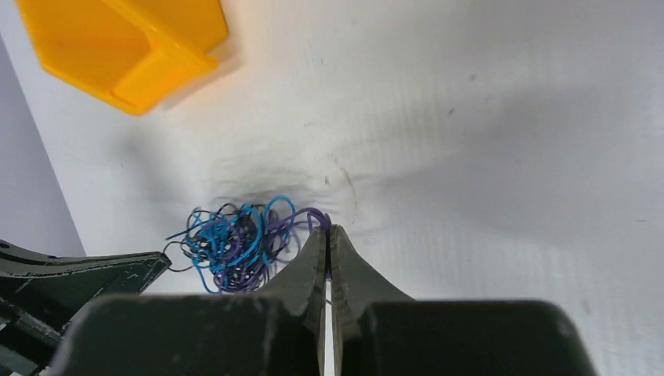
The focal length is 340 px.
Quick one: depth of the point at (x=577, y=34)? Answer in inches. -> 4.8 inches.
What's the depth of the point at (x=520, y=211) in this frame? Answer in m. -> 0.150 metres.
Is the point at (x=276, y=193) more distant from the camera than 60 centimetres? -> No.
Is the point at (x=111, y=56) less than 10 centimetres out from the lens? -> No.
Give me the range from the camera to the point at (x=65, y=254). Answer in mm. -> 603 millimetres.
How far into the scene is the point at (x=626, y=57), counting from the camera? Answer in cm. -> 11.6 centimetres.
